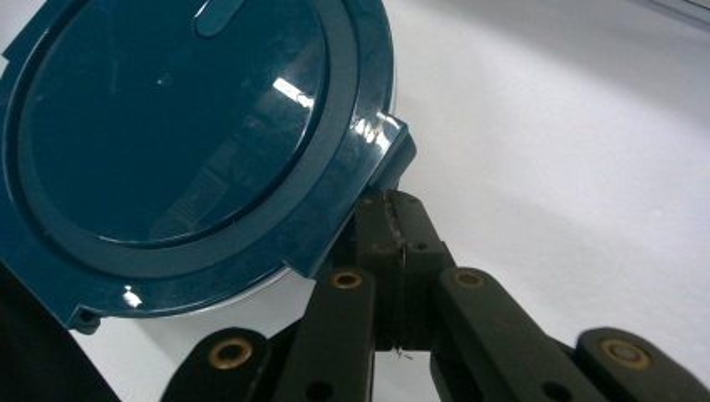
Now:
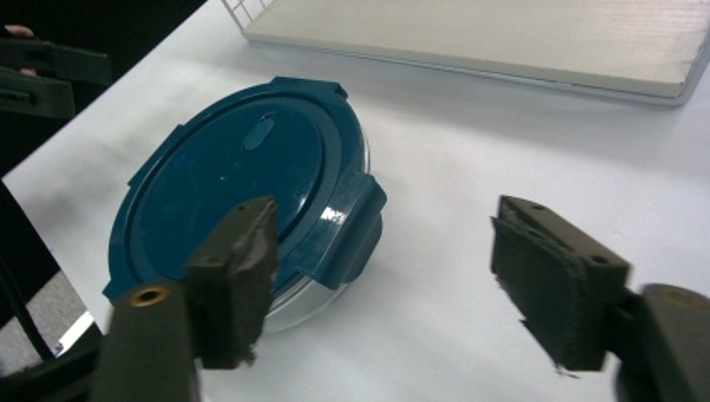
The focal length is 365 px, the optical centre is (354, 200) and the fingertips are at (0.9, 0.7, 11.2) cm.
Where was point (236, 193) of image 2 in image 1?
[185, 107]
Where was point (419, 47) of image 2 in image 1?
out of view
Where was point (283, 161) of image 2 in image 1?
[258, 67]
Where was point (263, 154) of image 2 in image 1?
[229, 48]
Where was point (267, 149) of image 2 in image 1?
[234, 40]
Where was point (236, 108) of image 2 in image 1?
out of view
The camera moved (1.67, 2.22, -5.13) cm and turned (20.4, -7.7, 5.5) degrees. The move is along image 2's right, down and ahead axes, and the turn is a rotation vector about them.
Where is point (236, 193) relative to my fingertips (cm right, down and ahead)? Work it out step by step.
Same point in image 1: (185, 107)
Lens distortion: small
With the camera's turn undone = (185, 107) rotated by (-20.4, 7.7, -5.5) degrees = (243, 254)
Shift in y = 254 - 193 = 61 px
Pixels from centre = 254 - 200 = 54 px
Depth = (focal length * move down - pixels from centre * move ahead) / shift = (365 * 2.22 - 54 * (-5.13)) / 61 = (810.3 - (-277.02)) / 61 = 1087.32 / 61 = 17.8 cm
Right of the camera = (x - centre x) * depth / focal length = (236 - 354) * 17.8 / 365 = -5.8 cm
Down from the camera = (y - centre y) * depth / focal length = (193 - 200) * 17.8 / 365 = -0.3 cm
From the fingertips = (right, down, depth) - fingertips = (-5.8, -0.3, 17.8) - (0.9, 0.7, 11.2) = (-6.7, -1.0, 6.6) cm
Would the fingertips close on that exact spot? no
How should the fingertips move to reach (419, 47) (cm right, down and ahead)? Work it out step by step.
Same point in image 1: out of view, so can't triangulate
Estimated depth ~ 27.9 cm
Right of the camera = (x - centre x) * depth / focal length = (419 - 354) * 27.9 / 365 = 5.0 cm
Down from the camera = (y - centre y) * depth / focal length = (47 - 200) * 27.9 / 365 = -11.7 cm
From the fingertips = (right, down, depth) - fingertips = (5.0, -11.7, 27.9) - (0.9, 0.7, 11.2) = (4.1, -12.4, 16.7) cm
Would the fingertips close on that exact spot? no
